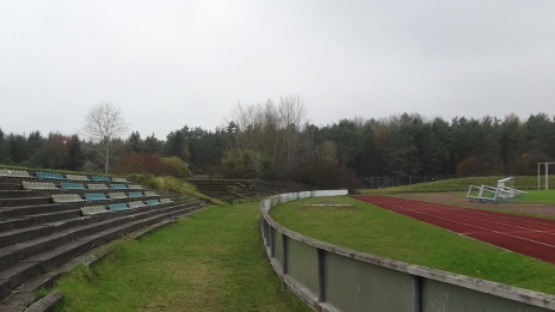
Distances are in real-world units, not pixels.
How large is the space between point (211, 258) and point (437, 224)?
11.5m

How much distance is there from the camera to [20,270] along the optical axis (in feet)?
26.8

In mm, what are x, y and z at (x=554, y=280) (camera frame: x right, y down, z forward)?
(4602, 2120, 10726)

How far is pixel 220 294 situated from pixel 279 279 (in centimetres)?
112

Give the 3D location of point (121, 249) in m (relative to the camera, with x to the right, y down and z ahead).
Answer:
(-3.51, 2.09, 13.13)

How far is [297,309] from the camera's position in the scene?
797 centimetres

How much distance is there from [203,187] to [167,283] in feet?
140

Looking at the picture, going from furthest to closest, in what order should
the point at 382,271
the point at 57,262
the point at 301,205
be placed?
the point at 301,205 → the point at 57,262 → the point at 382,271

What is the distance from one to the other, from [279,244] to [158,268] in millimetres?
2884

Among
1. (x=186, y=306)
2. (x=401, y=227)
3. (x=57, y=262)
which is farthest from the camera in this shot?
(x=401, y=227)

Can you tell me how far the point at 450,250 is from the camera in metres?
14.4

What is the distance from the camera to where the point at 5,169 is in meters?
18.8

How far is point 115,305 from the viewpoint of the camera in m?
8.16

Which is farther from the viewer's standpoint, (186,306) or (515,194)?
(515,194)

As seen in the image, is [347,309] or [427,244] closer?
[347,309]

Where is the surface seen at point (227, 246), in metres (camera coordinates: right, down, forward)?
(-1.39, 2.51, 16.45)

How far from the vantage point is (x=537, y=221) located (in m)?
24.0

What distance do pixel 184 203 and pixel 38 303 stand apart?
91.3ft

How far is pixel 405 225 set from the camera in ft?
69.2

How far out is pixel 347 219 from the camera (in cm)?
2444

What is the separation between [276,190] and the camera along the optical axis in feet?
211

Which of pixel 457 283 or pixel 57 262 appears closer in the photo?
pixel 457 283

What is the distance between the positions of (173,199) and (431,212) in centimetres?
1409
